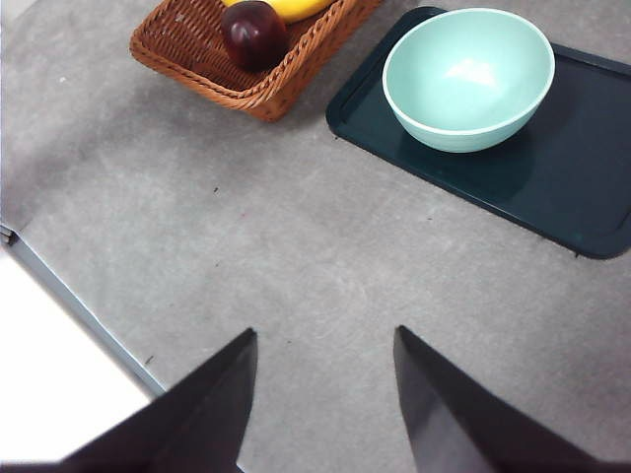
Operator: How far must you still advance to be level with the plum at (253, 33) in cm? Tell me briefly.
Robot: 34.4 cm more.
Operator: Estimate the vertical offset, in the end effector's frame, from the end-effector axis to the plum at (253, 33). (Unit: cm) Tell me briefly.
Robot: Approximately 9.7 cm up.
Operator: Tell me the horizontal and vertical moves to align the end effector with the wicker basket at (198, 54). (Unit: cm) Tell me briefly.
Robot: Translate 13.5 cm to the left and 8.0 cm up.
Operator: Determine the axial distance between the fingertips and the tray at (562, 188). (Unit: cm) Tell me briefly.
Robot: It's 21.4 cm.
